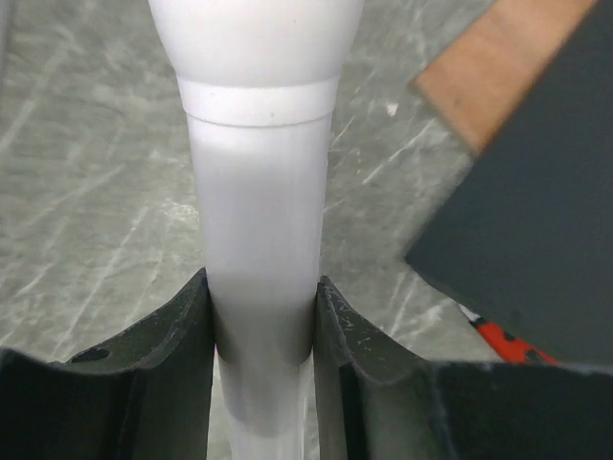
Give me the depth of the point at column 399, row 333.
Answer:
14.4 inches.
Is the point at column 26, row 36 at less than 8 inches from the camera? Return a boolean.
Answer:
False
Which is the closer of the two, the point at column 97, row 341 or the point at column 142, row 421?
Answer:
The point at column 142, row 421.
